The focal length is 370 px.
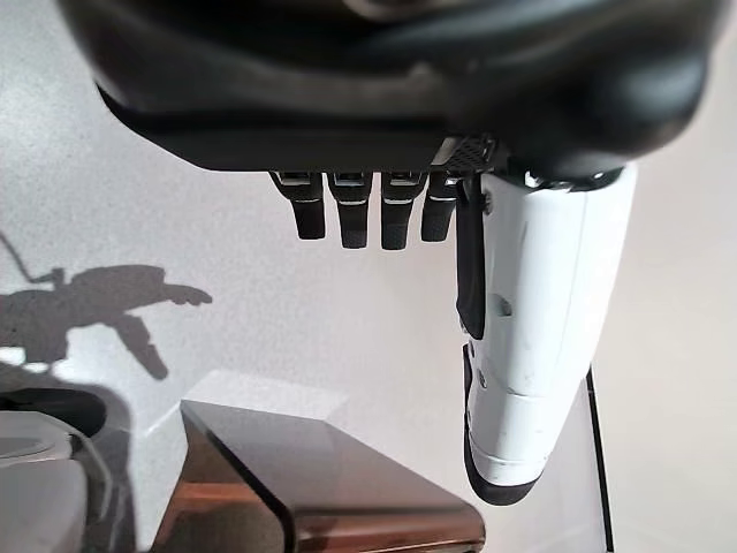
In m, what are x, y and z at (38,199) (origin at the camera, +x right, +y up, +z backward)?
(-0.468, 0.101, -0.511)

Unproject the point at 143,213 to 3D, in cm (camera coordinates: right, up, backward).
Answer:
(-37.3, 9.4, -59.1)

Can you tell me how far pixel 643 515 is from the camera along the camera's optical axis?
1.427 metres

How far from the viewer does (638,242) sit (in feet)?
5.089

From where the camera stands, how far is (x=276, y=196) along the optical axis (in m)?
0.769

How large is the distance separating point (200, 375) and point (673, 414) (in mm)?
1662

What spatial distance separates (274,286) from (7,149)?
0.424 m

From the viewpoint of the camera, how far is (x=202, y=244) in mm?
644

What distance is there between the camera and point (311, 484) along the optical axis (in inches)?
14.44

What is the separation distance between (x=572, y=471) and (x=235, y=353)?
144.0 centimetres

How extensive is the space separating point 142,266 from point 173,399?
0.691ft

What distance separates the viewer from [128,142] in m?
0.601

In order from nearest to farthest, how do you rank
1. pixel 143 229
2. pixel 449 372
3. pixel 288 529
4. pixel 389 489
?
pixel 288 529
pixel 389 489
pixel 143 229
pixel 449 372

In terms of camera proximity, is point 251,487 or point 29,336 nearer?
point 251,487

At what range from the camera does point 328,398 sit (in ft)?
2.512

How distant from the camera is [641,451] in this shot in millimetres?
1463

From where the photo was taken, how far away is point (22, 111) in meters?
0.522

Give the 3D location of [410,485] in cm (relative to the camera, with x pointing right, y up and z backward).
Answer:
(4.0, -26.0, -45.3)

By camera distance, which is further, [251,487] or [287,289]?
[287,289]

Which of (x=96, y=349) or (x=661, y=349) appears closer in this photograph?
(x=96, y=349)

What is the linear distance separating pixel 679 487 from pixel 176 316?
1784 mm

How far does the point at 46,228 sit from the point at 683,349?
188.3 centimetres

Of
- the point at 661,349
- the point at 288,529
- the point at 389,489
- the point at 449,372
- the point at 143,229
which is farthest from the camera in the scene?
the point at 661,349
